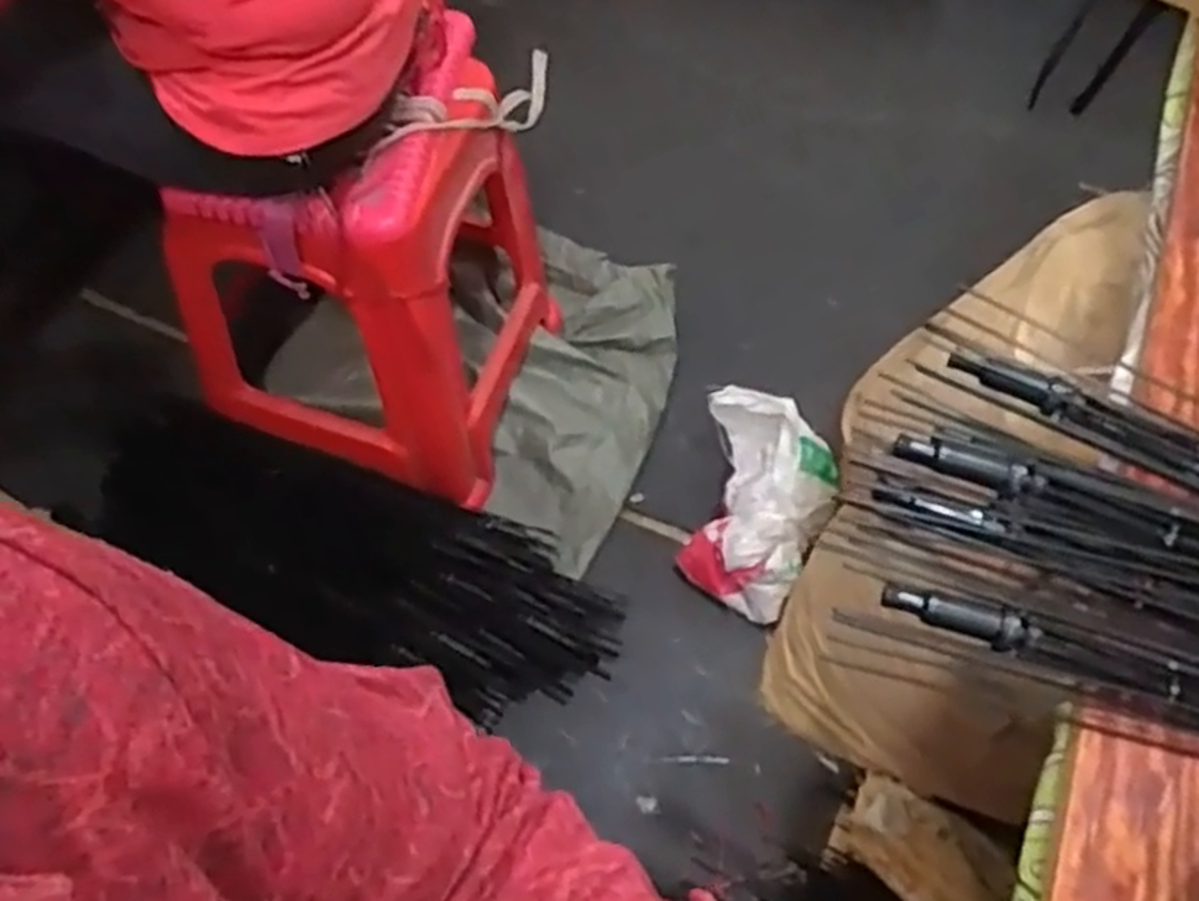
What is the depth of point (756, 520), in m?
1.276
